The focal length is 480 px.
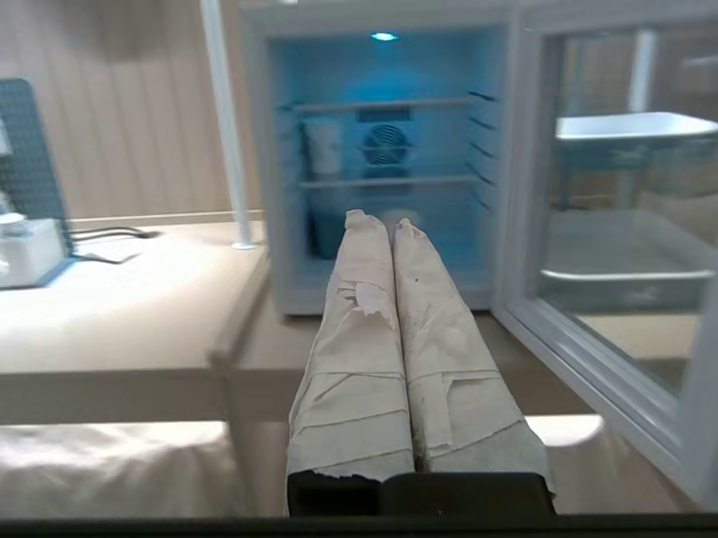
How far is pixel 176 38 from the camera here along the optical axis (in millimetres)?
1140

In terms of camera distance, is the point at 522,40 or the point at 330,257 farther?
the point at 330,257

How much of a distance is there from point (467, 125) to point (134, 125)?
86.3 cm

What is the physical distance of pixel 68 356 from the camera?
721mm

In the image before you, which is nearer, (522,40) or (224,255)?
(522,40)

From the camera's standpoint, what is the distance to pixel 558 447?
84.3 centimetres

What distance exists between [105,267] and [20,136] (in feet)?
1.038

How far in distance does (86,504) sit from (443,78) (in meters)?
1.037

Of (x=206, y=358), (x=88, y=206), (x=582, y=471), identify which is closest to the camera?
(x=206, y=358)

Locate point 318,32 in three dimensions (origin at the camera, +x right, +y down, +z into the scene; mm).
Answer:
(-53, -312, 636)

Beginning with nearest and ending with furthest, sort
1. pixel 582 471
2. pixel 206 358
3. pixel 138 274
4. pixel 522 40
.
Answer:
pixel 522 40 → pixel 206 358 → pixel 582 471 → pixel 138 274

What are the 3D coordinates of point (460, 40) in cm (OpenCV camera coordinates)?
(16.8, -38.0, 80.9)

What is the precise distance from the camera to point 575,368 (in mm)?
557

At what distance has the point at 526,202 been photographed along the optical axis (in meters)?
0.616

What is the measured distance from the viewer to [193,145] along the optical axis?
1.249 m

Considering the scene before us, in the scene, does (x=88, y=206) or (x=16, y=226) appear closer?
(x=16, y=226)

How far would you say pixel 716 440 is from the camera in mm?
390

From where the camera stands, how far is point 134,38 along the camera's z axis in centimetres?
114.1

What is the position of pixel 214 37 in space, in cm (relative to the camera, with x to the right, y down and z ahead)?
(-28.7, -45.9, 95.4)

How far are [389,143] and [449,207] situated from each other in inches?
6.62

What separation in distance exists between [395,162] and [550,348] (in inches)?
17.66

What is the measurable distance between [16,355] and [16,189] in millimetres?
471

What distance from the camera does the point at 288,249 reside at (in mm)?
745
